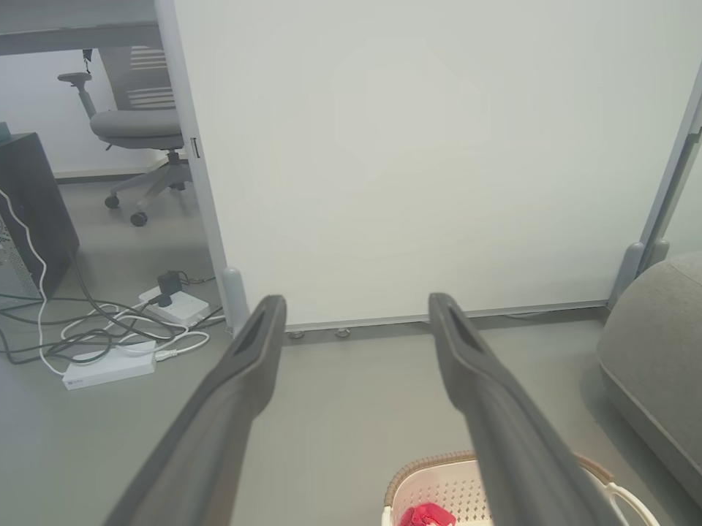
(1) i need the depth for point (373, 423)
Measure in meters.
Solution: 0.695 meters
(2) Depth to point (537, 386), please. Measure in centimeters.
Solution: 75.7 centimeters
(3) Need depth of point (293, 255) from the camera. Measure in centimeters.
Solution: 77.1 centimeters
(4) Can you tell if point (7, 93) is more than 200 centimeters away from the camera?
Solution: yep
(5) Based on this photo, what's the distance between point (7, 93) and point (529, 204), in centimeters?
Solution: 330.1 centimeters
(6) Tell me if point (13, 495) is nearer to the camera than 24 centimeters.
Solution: nope
